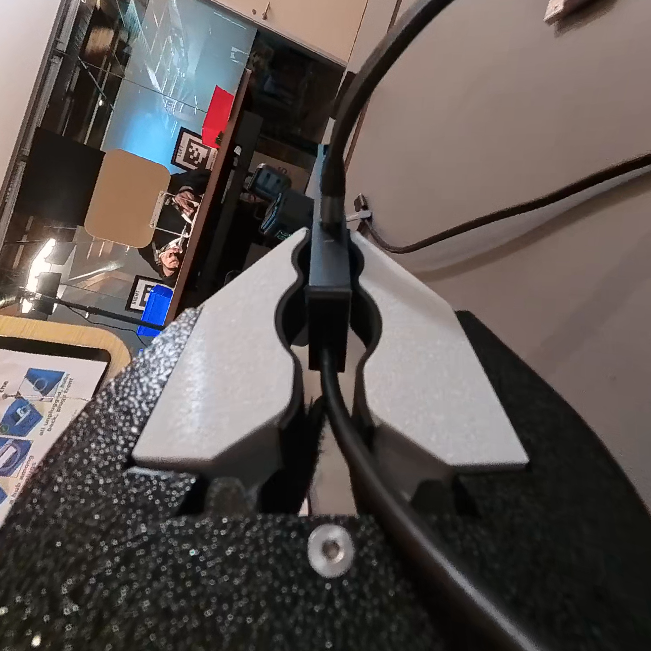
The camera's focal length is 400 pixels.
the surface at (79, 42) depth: 3.09m
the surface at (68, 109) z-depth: 3.19m
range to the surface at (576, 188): 0.14m
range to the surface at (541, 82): 0.18m
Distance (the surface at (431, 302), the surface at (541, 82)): 0.16m
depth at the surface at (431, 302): 0.10m
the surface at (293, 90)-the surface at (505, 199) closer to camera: The surface at (505, 199)
